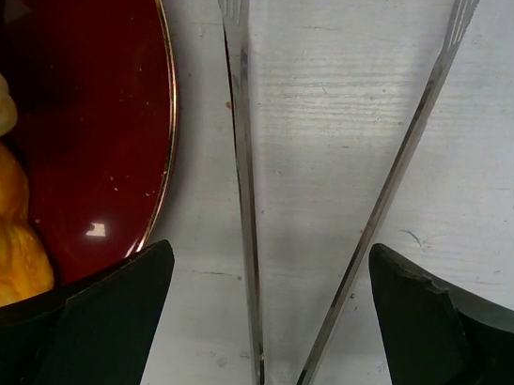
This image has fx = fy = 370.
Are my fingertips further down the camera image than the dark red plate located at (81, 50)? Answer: Yes.
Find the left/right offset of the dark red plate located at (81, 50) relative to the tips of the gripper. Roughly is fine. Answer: 104 mm to the left.
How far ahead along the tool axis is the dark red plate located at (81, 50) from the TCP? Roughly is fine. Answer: 108 mm.
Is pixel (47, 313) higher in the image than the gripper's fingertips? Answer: No.
